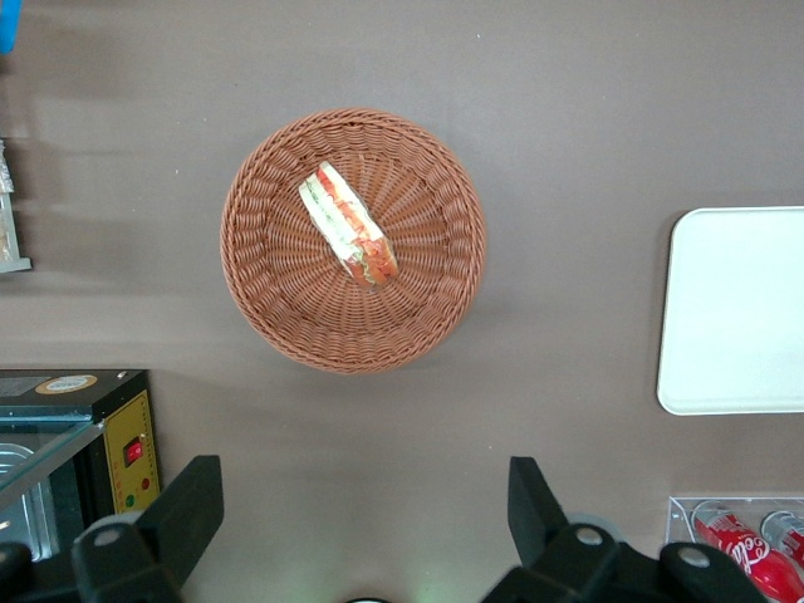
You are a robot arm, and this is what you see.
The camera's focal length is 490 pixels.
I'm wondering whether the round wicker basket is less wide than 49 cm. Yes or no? yes
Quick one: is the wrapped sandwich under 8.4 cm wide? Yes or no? yes
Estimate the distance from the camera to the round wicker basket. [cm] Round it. 59 cm
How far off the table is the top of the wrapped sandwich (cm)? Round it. 13 cm
